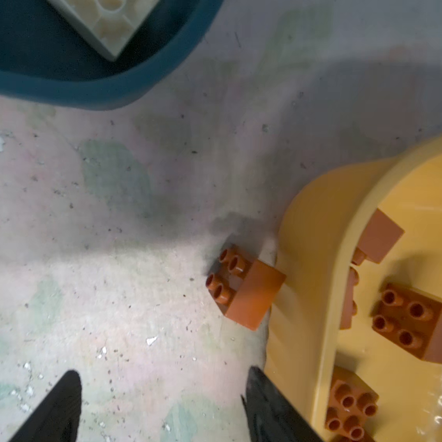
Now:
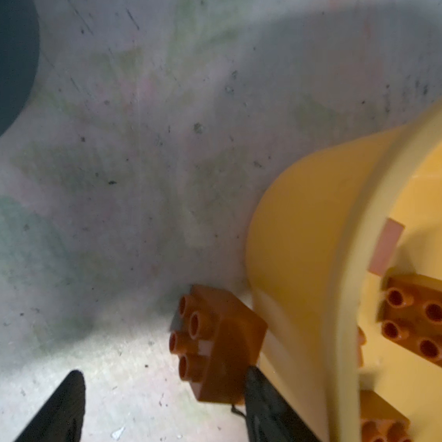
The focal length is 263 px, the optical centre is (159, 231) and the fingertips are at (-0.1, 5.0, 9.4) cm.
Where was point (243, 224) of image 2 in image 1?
[281, 209]
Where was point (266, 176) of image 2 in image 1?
[307, 176]
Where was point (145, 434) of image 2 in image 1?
[170, 348]
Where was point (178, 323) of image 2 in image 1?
[217, 267]
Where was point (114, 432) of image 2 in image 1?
[149, 338]
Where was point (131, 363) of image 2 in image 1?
[174, 290]
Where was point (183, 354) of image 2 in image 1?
[219, 285]
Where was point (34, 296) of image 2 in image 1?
[121, 219]
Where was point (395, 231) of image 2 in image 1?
[393, 232]
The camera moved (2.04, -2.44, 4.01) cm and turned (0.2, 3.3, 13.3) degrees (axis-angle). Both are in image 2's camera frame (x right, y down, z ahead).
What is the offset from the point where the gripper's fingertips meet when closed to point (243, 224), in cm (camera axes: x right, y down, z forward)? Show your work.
In image 1: (281, 209)
Lens distortion: small
With the camera's turn undone = (281, 209) rotated by (-0.2, -3.3, -13.3) degrees = (255, 185)
Parallax in y = 185 - 224 = -39 px
Pixels from centre = 185 - 231 = -46 px
Depth = (focal length * move down - pixels from centre * move ahead) / parallax = (263 * (-2.44) - (-46) * 4.01) / (-39) = (-641.72 - (-184.46)) / (-39) = -457.26 / (-39) = 11.7 cm
Right of the camera = (x - centre x) * depth / focal length = (243 - 159) * 11.7 / 263 = 3.7 cm
Down from the camera = (y - centre y) * depth / focal length = (224 - 231) * 11.7 / 263 = -0.3 cm
Offset = (right, down, depth) - fingertips = (3.7, -0.3, 11.7) - (-0.1, 5.0, 9.4) = (3.8, -5.3, 2.3) cm
Would the fingertips close on that exact spot? no
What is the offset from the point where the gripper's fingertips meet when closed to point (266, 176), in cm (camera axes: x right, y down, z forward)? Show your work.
In image 1: (307, 176)
Lens distortion: small
With the camera's turn undone = (307, 176) rotated by (-0.2, -3.3, -13.3) degrees = (272, 149)
Parallax in y = 149 - 176 = -27 px
Pixels from centre = 149 - 231 = -82 px
Depth = (focal length * move down - pixels from centre * move ahead) / parallax = (263 * (-2.44) - (-82) * 4.01) / (-27) = (-641.72 - (-328.82)) / (-27) = -312.9 / (-27) = 11.6 cm
Right of the camera ≈ 4.7 cm
Down from the camera ≈ -2.2 cm
Offset = (right, down, depth) - fingertips = (4.7, -2.2, 11.6) - (-0.1, 5.0, 9.4) = (4.8, -7.2, 2.2) cm
Would the fingertips close on that exact spot? no
